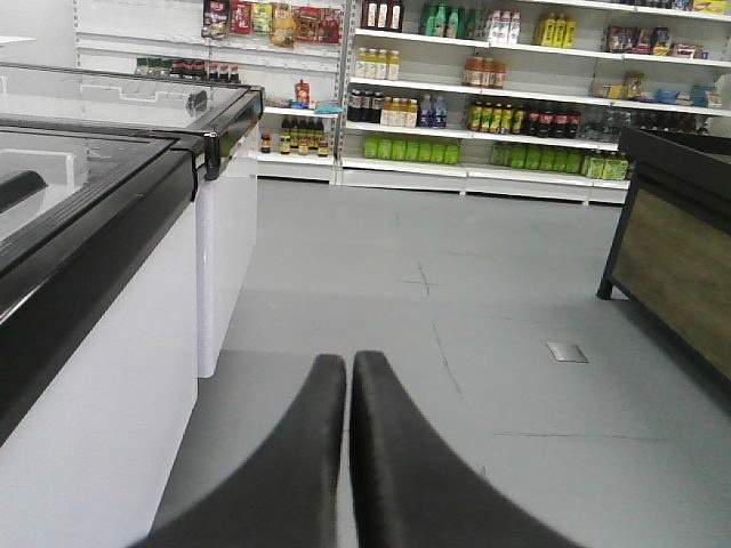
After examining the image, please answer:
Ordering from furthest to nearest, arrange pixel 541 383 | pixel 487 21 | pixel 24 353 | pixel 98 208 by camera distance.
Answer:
pixel 487 21
pixel 541 383
pixel 98 208
pixel 24 353

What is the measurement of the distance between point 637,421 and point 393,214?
1.969m

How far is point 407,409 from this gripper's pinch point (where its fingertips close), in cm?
3.0

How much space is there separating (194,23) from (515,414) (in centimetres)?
334.0

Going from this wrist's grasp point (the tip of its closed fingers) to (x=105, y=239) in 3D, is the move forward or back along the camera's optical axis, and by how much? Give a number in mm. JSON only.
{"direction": "forward", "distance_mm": 413}

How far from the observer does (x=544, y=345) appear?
209.1cm

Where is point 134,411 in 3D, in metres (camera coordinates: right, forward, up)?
(-0.267, 0.697, -0.198)

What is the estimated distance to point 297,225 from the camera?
3.067m

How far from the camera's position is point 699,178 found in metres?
1.833

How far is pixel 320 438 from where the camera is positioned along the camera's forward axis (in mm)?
82

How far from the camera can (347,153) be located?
4126mm

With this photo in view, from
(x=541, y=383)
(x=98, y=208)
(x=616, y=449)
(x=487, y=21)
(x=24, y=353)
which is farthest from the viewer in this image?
(x=487, y=21)

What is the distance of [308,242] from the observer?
2.838 metres

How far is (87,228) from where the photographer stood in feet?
1.701

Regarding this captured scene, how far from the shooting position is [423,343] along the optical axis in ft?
6.628

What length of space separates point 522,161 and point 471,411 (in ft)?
9.380

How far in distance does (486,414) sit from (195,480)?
835 mm

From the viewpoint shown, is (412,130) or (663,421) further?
(412,130)

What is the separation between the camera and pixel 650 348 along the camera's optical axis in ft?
6.991

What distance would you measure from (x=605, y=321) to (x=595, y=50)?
2.498 m

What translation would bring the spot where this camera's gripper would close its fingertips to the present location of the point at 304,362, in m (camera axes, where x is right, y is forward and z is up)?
(-0.155, 1.715, -0.336)

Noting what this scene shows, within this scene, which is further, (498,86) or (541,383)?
(498,86)

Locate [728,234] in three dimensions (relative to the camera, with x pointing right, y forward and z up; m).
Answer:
(1.186, 1.790, 0.049)

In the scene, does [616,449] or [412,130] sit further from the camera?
[412,130]

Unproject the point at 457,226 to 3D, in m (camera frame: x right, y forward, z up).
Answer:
(0.619, 3.305, 0.138)

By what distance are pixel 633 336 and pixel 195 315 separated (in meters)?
1.835

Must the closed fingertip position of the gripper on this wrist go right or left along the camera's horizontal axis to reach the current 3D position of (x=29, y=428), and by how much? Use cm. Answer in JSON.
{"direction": "left", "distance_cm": 24.2}
